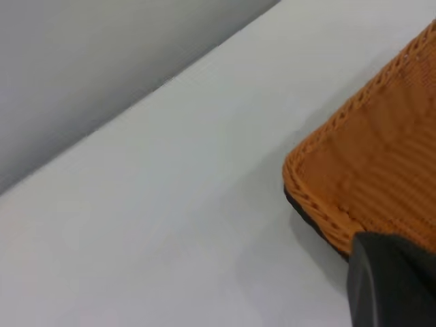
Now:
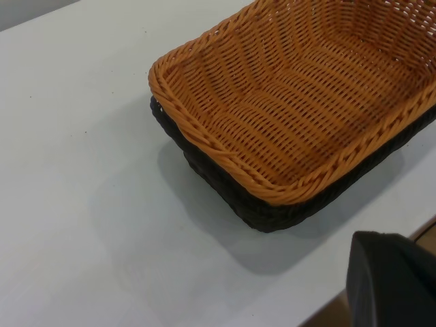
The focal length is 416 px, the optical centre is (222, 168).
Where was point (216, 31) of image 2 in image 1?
[342, 113]
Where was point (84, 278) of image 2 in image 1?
out of view
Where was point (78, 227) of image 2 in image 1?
[232, 299]
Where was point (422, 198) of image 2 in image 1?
out of view
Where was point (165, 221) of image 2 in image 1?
[309, 291]
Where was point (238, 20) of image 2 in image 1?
[363, 97]
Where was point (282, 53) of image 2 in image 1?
[410, 113]
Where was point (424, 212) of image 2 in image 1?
out of view
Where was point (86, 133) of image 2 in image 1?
[224, 203]
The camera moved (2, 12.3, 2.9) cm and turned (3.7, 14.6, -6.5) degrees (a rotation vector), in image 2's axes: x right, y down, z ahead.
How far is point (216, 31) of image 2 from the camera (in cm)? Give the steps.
In image 1: (342, 113)
Lens distortion: small
With the camera's turn undone = (342, 113) rotated by (-3.7, -14.6, 6.5) degrees = (236, 149)
Parallax in y = 149 - 31 = 118 px
Pixels from centre = 149 - 168 = -19 px
Depth = (focal length * move down - pixels from centre * move ahead) / parallax = (416 * 12.3 - (-19) * 2.9) / 118 = (5116.8 - (-55.1)) / 118 = 5171.9 / 118 = 43.8 cm
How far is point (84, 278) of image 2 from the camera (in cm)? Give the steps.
In image 1: out of view, so can't triangulate
Depth ~ 42.8 cm
